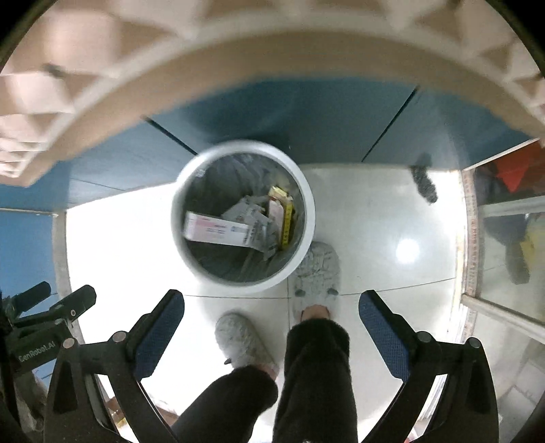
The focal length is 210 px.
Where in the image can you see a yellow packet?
[287, 218]

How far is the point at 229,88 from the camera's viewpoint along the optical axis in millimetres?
151

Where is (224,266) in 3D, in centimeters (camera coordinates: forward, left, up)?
(34.5, 7.9, -5.9)

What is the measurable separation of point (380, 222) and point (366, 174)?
12.6 centimetres

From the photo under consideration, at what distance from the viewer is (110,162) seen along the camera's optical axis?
0.271m

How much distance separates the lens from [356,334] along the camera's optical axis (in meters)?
0.477

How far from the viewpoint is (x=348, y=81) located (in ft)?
0.461

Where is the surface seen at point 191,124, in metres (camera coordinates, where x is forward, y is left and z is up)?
(0.213, 0.095, 0.127)

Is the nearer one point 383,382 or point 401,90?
point 401,90

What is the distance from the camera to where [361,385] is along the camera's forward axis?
1.548 feet

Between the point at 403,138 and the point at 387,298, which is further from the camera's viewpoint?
the point at 387,298

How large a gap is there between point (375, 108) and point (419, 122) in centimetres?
8.1

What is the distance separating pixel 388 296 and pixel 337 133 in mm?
432

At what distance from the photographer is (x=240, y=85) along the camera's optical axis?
0.483 ft

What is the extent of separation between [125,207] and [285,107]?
0.631 m

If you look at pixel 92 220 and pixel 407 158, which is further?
pixel 92 220

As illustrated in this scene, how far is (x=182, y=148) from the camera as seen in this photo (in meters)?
0.284

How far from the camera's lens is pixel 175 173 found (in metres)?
0.432
